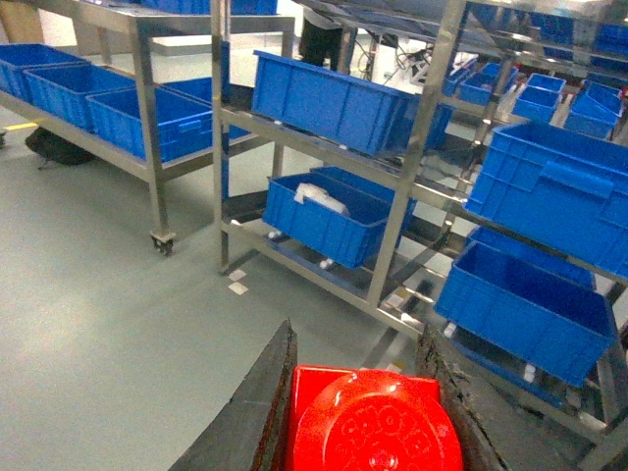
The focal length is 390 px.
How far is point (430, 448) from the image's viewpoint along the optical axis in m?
0.070

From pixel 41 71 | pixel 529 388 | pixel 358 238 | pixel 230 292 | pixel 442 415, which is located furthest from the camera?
pixel 41 71

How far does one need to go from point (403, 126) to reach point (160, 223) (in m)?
1.024

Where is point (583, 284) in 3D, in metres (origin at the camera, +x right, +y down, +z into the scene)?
(0.887, 0.132, 1.314)

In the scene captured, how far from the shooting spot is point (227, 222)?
1.451 m

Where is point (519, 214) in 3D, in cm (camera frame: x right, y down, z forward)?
(37.7, -5.7, 73.8)

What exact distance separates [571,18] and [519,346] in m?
0.795

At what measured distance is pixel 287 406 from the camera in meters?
0.085

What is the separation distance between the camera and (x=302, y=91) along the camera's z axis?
3.633 feet

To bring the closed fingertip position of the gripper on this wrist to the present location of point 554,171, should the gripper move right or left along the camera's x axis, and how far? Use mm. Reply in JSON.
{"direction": "right", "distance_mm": 394}

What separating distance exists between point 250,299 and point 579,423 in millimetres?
1083

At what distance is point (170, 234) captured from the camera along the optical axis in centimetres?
162.8

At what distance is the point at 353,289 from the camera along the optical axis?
1231mm

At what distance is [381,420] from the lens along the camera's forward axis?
70mm

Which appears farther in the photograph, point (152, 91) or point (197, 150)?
point (197, 150)

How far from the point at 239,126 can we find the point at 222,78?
0.491 feet

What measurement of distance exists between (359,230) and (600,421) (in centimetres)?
79.6

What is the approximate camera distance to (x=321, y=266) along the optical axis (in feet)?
4.325

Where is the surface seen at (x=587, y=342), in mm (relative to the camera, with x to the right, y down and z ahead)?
(672, 247, 981)

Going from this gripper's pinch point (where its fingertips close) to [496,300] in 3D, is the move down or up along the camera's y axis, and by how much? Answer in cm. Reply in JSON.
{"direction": "down", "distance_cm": 13.1}

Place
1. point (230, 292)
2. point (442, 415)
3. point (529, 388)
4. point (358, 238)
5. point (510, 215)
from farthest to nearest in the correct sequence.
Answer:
point (230, 292) → point (358, 238) → point (529, 388) → point (510, 215) → point (442, 415)

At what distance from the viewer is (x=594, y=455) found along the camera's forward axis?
955 mm

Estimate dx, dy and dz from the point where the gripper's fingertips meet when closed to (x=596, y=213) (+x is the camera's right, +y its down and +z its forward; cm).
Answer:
(46.4, -7.7, 56.7)

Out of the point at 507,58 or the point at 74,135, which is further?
the point at 74,135

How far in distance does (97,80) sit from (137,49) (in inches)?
40.16

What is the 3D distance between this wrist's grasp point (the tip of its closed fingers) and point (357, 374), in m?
0.021

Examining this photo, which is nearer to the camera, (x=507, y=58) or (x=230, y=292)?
(x=507, y=58)
